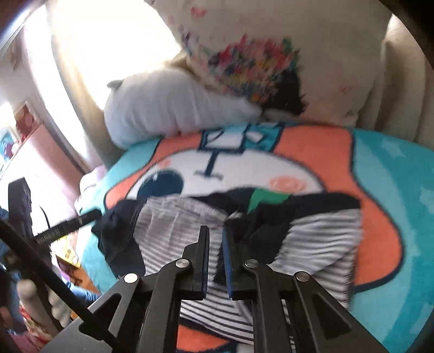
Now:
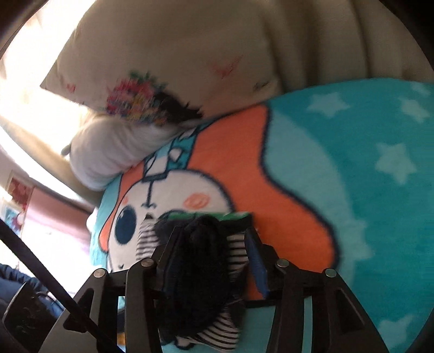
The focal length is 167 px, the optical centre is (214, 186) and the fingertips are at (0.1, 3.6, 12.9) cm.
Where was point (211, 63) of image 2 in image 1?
[342, 77]
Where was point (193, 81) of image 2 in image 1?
[321, 81]
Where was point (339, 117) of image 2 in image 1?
[399, 160]
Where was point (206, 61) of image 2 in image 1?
[340, 73]
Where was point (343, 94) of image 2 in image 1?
[402, 146]
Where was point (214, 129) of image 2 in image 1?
[302, 131]
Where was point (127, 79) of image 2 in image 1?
[276, 41]
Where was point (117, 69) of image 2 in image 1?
[275, 26]
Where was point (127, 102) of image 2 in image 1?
[252, 61]
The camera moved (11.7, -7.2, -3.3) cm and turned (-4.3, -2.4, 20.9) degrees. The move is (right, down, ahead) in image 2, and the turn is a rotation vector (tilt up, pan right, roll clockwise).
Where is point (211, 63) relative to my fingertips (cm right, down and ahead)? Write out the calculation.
Match in image 1: (342, 77)
Lens distortion: too large to triangulate
Estimated depth ≈ 16.0 cm
Right of the camera ≈ -0.3 cm
Down from the camera ≈ -14.6 cm
From the fingertips = (right, down, depth) - fingertips = (-0.3, -14.6, 16.0) - (0.1, 3.6, 12.9) = (-0.4, -18.2, 3.1) cm
Between the fingers? no
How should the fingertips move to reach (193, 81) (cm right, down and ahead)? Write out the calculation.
Match in image 1: (321, 81)
Lens distortion: too large to triangulate
Estimated depth ≈ 18.2 cm
Right of the camera ≈ -2.7 cm
Down from the camera ≈ -13.4 cm
From the fingertips = (right, down, depth) - fingertips = (-2.7, -13.4, 18.2) - (0.1, 3.6, 12.9) = (-2.8, -17.0, 5.3) cm
Between the fingers? no
